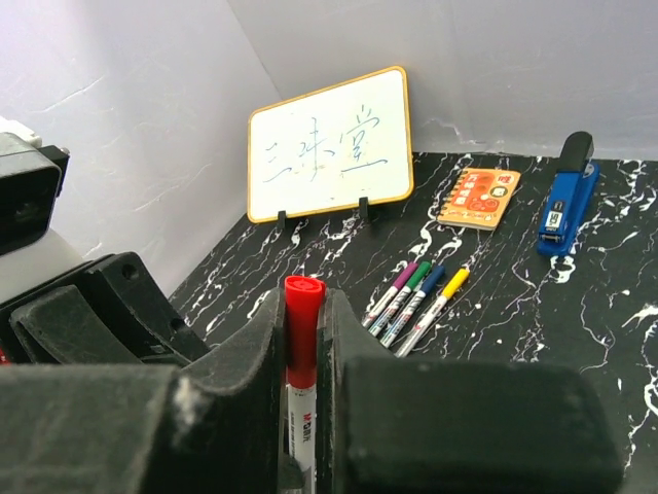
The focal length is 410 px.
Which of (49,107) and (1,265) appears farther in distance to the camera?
(49,107)

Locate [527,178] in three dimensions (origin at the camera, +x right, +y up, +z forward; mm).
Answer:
(265, 96, 537)

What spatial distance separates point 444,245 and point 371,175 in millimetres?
162

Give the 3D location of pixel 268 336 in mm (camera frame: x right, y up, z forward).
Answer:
(-14, -20, 95)

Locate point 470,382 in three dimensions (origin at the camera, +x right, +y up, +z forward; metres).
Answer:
(0.011, -0.011, 0.033)

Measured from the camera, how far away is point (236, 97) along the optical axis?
2.511 ft

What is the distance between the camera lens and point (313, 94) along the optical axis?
681mm

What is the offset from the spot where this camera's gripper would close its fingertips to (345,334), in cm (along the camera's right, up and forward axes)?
(1.2, -0.3, -5.3)

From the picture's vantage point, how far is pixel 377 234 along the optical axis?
58.9 cm

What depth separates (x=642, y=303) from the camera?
1.212 feet

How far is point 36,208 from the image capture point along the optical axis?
0.159 meters

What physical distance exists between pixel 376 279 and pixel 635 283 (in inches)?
10.84

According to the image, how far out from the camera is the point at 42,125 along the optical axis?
22.21 inches

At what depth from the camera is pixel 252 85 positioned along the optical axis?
784mm

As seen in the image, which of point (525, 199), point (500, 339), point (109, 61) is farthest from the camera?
point (109, 61)

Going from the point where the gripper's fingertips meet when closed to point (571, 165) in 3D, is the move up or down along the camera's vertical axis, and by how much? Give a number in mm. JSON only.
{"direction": "up", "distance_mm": 113}

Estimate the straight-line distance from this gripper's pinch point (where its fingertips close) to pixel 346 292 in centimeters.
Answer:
39.2

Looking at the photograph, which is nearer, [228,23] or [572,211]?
[572,211]

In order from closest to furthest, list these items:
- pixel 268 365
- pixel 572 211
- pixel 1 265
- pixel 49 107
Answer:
pixel 268 365, pixel 1 265, pixel 572 211, pixel 49 107

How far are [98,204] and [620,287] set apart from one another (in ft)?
2.301

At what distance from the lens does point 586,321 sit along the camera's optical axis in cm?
37.9

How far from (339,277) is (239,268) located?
8.07 inches

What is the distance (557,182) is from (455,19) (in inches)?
9.79

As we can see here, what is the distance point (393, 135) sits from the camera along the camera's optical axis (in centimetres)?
60.0

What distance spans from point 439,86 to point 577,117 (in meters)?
0.192

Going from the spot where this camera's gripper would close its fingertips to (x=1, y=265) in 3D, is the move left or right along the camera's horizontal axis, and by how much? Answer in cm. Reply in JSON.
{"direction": "left", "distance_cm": 12.1}

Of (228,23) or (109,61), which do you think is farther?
(228,23)
